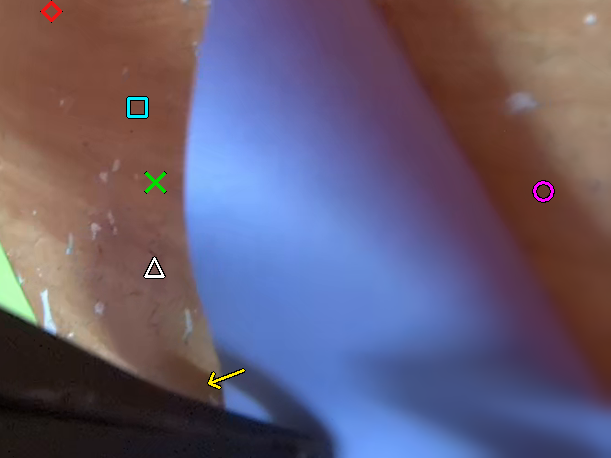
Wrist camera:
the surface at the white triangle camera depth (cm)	17
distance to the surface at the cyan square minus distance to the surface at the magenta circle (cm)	7
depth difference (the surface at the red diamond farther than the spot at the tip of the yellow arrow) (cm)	4
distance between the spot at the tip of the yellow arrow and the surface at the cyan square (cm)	7
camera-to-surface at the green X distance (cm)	17
